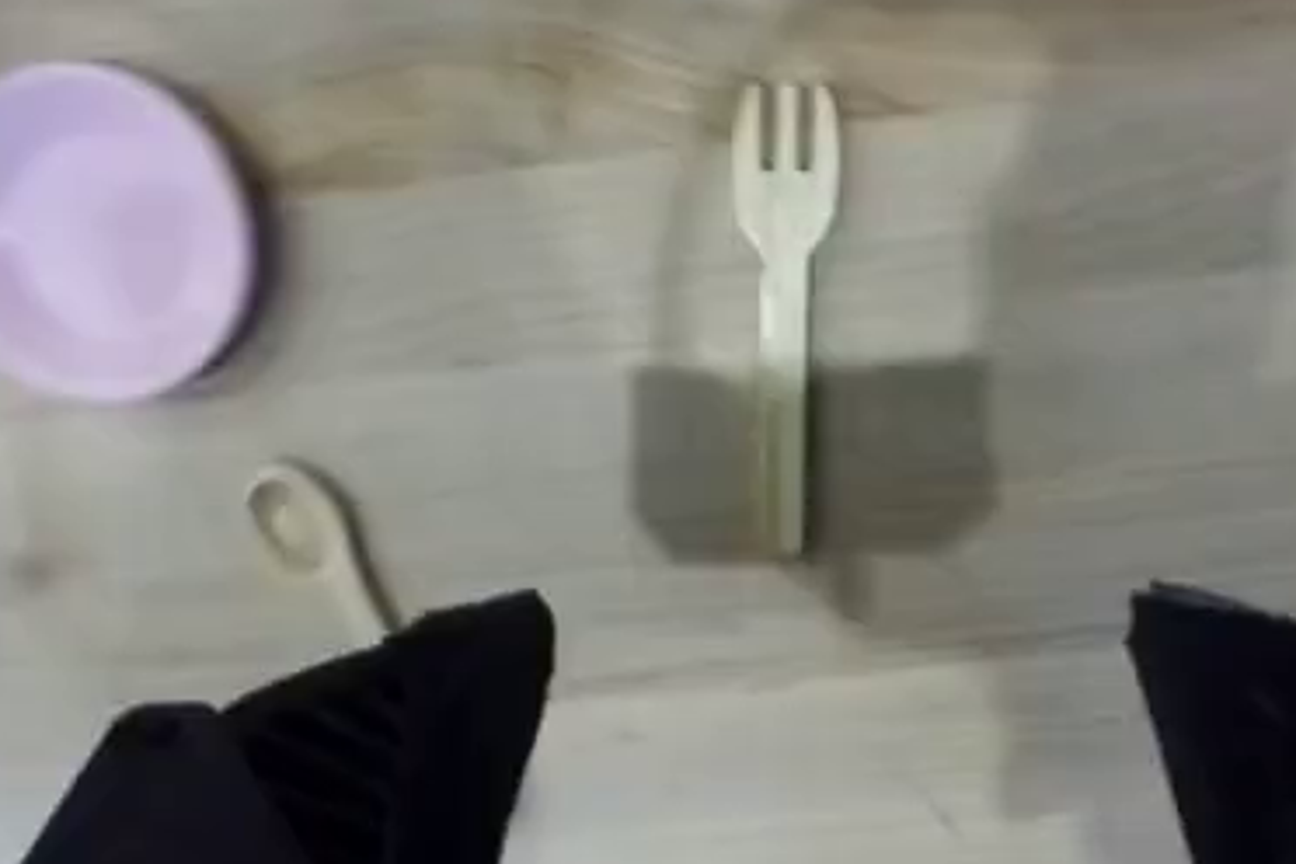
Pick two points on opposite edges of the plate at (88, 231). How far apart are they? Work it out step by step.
Physical span ≈ 8.0 cm
Opposite edges: (99, 64), (99, 402)
Span in pixels = 402 - 64 = 338 px
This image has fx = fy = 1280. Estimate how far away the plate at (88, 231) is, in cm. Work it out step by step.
Distance = focal length * physical span / span in pixels = 1280 * 8.0 / 338 = 30.3 cm
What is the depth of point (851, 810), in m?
0.343
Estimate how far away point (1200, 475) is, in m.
0.315
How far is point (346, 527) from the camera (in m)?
0.331
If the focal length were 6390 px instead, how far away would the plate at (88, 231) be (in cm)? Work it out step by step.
Distance = focal length * physical span / span in pixels = 6390 * 8.0 / 338 = 151.2 cm
